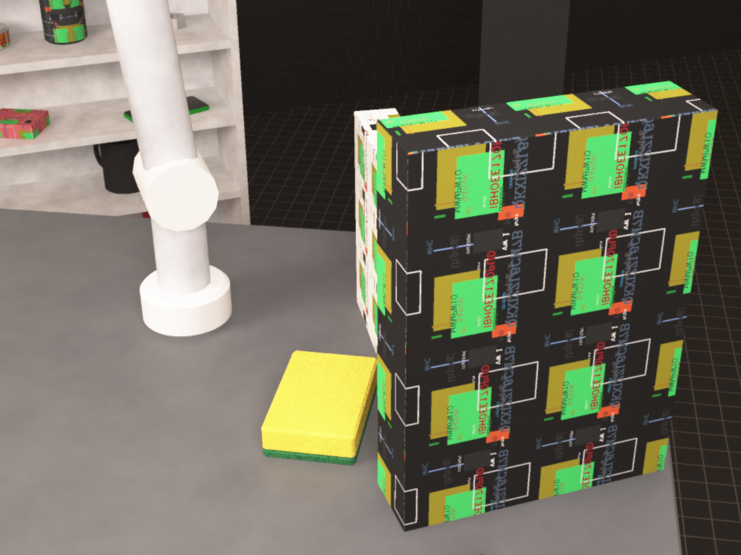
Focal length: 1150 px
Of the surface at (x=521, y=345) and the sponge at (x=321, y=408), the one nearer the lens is the surface at (x=521, y=345).
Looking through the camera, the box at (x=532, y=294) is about 0.699 meters away.
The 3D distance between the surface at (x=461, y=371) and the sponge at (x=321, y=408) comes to 0.160 meters.
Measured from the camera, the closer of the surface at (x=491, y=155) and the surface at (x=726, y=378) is the surface at (x=491, y=155).
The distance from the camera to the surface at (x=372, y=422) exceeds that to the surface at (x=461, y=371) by 0.155 meters.
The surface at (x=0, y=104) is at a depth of 2.112 meters.
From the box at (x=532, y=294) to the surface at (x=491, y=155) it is 0.101 meters.
